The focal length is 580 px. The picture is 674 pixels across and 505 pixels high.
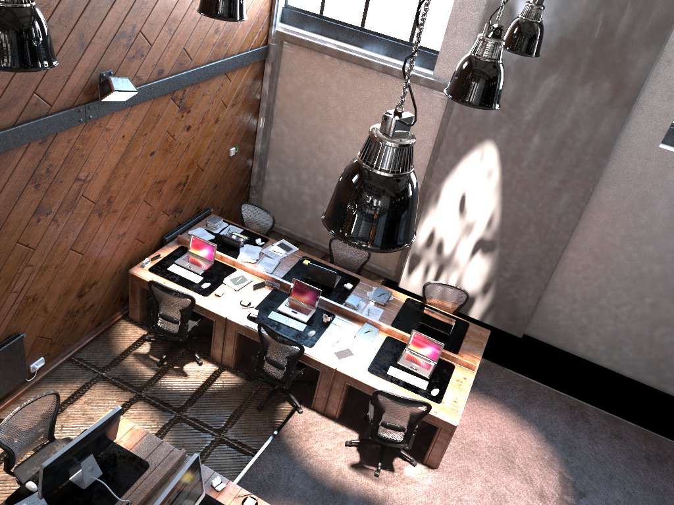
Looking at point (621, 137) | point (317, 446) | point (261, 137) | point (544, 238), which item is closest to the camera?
point (317, 446)

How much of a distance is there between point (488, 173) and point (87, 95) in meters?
4.69

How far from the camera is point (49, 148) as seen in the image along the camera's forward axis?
17.1 ft

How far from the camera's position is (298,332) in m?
6.57

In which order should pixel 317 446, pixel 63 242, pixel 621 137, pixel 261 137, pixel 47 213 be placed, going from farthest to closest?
pixel 261 137 > pixel 621 137 > pixel 317 446 > pixel 63 242 > pixel 47 213

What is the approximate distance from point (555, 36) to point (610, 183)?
196cm

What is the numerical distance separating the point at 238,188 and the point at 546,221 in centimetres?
450

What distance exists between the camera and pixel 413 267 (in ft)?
27.8

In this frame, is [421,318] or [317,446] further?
[421,318]

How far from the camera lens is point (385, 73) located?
25.2 feet

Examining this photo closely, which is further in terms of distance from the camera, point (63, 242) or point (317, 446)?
point (317, 446)

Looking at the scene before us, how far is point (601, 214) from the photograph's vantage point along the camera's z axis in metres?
7.37

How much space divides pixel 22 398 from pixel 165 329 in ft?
5.68

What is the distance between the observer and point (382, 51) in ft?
25.4

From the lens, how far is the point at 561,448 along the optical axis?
6877mm

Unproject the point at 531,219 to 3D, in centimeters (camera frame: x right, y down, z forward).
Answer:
(247, -42, 742)

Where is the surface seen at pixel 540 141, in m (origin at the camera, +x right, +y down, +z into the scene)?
(2.42, -1.33, 6.95)

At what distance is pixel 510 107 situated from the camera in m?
6.91

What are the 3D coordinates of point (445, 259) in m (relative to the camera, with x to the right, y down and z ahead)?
(1.52, 0.10, 8.20)

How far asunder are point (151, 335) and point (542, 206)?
16.6 feet

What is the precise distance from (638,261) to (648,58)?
8.48 feet

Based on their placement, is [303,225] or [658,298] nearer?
[658,298]

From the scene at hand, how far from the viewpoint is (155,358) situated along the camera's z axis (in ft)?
22.4
